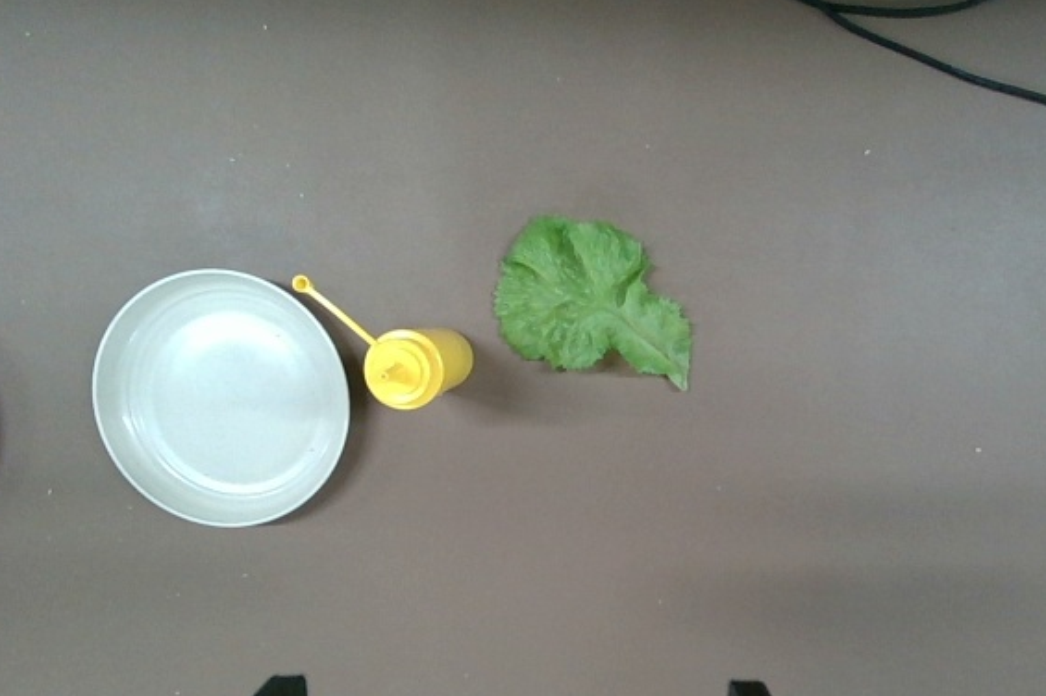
Determine the physical width of the green lettuce leaf. Use inches. No need to be exact. Number only.
6
